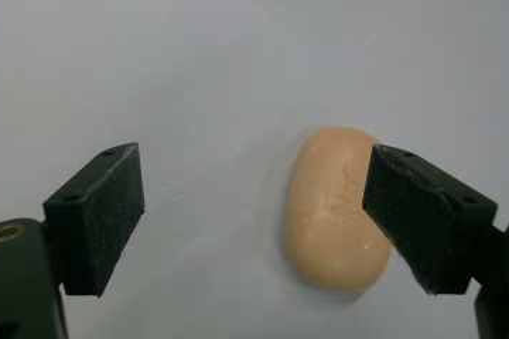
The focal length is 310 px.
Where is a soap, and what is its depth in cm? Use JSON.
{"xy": [337, 245], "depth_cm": 15.0}
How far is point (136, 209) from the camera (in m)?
0.10
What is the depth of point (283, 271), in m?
0.17
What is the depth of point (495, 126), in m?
0.21
